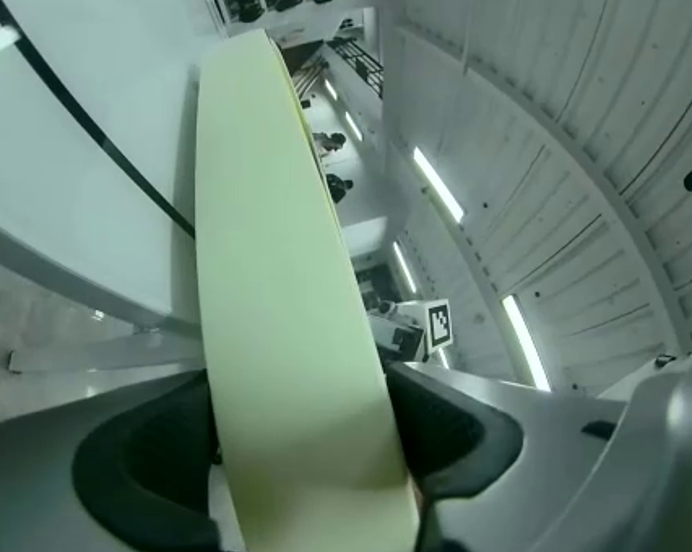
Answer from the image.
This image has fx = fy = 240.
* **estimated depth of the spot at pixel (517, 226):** 238.2 cm
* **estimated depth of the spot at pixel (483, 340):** 366.1 cm
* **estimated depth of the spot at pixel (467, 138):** 260.5 cm
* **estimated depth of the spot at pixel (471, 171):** 278.0 cm
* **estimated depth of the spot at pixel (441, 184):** 284.4 cm
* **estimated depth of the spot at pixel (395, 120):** 396.8 cm
